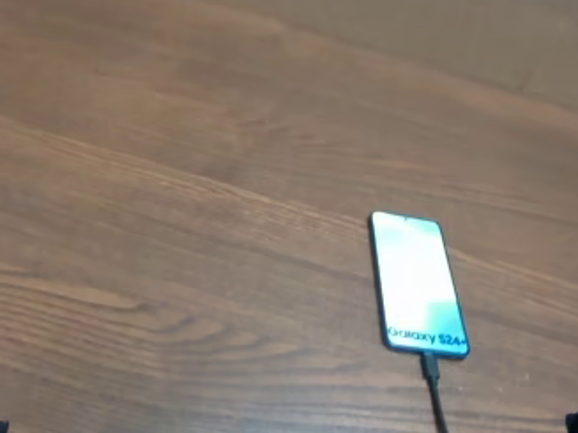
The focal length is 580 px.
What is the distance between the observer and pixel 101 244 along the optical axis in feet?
1.579

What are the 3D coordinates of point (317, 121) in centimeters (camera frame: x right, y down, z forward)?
(3.3, -11.3, 68.5)

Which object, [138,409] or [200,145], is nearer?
[138,409]

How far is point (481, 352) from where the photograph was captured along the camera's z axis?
0.507 meters

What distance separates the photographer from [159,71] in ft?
2.213

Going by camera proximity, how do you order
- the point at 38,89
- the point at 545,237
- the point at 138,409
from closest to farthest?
1. the point at 138,409
2. the point at 38,89
3. the point at 545,237

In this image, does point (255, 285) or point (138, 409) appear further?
point (255, 285)

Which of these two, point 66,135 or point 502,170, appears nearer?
point 66,135

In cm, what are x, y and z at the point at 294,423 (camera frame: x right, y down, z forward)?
(0.3, 15.0, 41.6)

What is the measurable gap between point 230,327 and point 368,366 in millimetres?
115

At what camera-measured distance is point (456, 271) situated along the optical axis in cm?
57.0

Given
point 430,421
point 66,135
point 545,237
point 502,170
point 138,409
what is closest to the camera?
point 138,409

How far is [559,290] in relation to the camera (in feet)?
1.927

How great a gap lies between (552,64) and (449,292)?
0.478 metres

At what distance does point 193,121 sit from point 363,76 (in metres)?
0.274

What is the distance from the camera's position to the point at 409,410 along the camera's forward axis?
1.469 feet

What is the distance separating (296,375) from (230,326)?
0.212 feet

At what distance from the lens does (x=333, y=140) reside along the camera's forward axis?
2.182ft

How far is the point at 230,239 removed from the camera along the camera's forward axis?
1.711ft

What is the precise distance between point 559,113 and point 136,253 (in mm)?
667

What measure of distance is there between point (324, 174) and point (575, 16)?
45.2 centimetres

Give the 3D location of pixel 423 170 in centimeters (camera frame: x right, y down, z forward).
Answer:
(15.5, -5.3, 67.1)

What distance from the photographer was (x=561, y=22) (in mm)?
797
